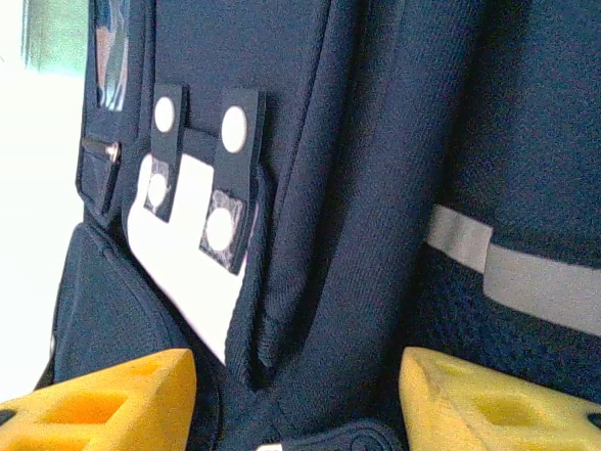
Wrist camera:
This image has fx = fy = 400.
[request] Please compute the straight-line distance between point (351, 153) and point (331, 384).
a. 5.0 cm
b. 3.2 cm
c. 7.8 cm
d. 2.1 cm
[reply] a
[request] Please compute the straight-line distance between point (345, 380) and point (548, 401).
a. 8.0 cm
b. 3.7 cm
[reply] b
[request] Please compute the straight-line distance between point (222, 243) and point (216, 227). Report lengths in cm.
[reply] 0.6 cm
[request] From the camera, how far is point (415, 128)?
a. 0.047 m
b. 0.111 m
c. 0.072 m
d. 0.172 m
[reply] c
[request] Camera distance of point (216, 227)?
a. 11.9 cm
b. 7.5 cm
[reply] a
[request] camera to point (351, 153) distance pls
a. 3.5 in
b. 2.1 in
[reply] a
